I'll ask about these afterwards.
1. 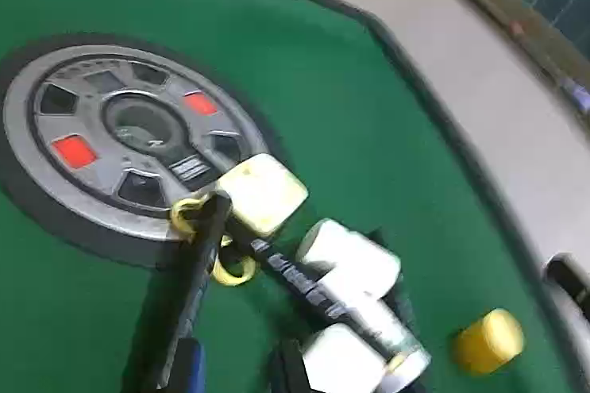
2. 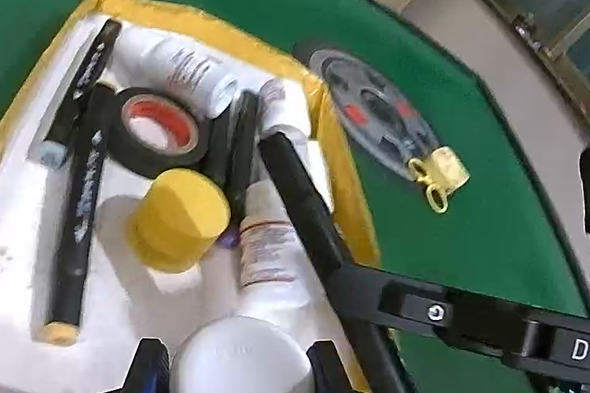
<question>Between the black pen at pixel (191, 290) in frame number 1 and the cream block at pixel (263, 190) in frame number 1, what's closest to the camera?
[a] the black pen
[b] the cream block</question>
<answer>[a]</answer>
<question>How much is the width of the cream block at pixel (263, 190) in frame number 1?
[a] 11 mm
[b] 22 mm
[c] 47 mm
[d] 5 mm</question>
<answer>[c]</answer>
